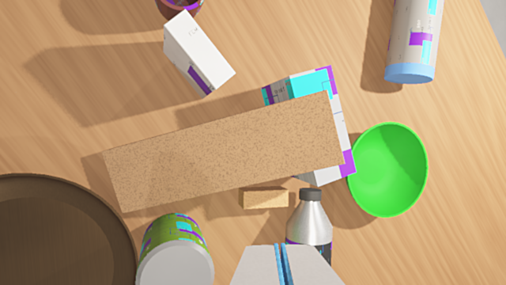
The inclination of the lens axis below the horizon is 74°.
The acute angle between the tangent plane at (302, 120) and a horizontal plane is 27°.
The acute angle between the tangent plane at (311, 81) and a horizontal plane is 0°.
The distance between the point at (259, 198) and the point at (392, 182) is 22.3 cm.
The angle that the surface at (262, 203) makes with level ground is 0°.
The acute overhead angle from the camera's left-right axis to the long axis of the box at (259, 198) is 1°.
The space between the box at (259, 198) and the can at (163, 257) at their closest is 5.9 cm.
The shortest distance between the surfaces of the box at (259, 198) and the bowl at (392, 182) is 8.3 cm.
